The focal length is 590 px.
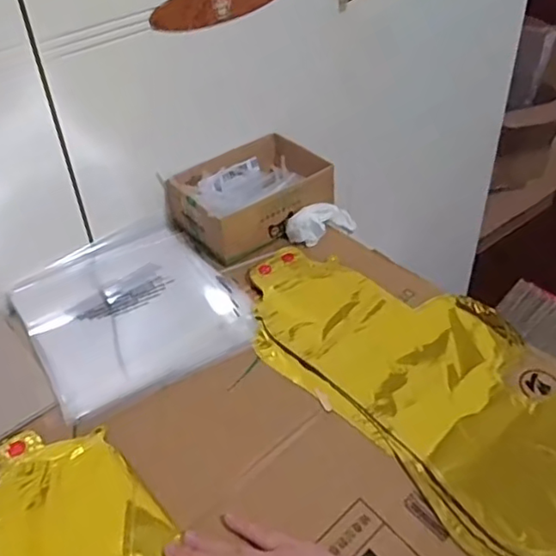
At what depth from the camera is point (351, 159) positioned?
61.15 inches

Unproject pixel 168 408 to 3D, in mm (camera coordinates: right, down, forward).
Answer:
(-108, 124, 597)

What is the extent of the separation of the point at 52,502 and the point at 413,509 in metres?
0.299

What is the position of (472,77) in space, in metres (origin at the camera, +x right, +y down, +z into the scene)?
(0.444, -0.461, 1.328)

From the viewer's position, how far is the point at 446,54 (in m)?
1.316

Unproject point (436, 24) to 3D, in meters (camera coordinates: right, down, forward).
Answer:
(0.358, -0.572, 1.286)

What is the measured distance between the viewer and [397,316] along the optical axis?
65.1 cm

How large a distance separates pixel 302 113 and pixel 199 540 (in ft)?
4.089

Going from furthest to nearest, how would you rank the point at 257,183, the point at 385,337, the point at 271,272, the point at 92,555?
the point at 257,183 → the point at 271,272 → the point at 385,337 → the point at 92,555

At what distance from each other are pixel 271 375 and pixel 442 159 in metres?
1.049

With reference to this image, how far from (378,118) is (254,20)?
402mm

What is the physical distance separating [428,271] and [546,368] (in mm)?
1035

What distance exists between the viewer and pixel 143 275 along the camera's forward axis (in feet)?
2.329

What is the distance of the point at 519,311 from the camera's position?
99.9 centimetres

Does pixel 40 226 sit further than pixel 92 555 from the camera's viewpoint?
Yes

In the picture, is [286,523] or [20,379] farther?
[20,379]

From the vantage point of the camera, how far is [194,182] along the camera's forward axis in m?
0.768

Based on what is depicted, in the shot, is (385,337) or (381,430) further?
(385,337)

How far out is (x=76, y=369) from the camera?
62.1 cm

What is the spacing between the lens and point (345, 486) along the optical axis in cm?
53.2

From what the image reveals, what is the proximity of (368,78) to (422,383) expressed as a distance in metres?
1.049

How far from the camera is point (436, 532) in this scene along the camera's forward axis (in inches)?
19.86

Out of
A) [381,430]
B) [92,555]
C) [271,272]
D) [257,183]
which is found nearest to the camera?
[92,555]
